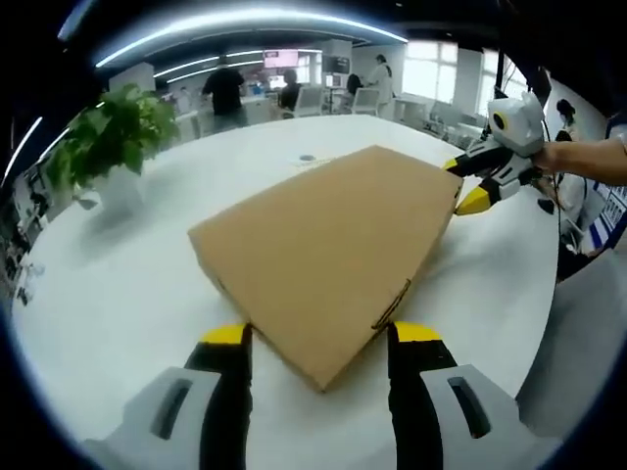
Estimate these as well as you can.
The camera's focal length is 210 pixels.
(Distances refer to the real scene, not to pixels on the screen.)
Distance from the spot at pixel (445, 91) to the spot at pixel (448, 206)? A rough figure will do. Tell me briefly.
About 205in, straight-line.
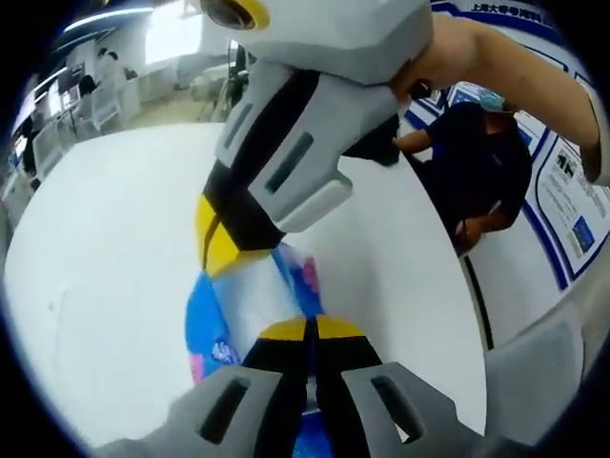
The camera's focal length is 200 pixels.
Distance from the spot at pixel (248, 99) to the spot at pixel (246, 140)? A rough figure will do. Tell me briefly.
About 1in, straight-line.
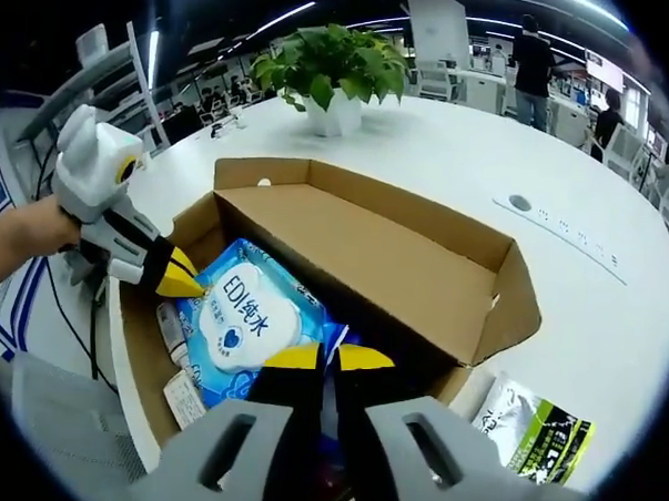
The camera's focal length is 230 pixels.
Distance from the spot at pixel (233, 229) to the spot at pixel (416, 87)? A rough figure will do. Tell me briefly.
About 133in, straight-line.
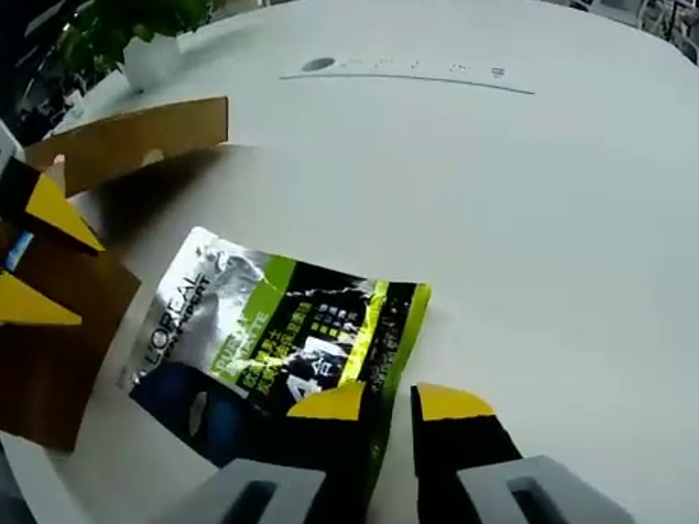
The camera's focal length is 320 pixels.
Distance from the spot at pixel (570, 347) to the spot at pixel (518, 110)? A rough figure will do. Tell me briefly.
About 8in, straight-line.
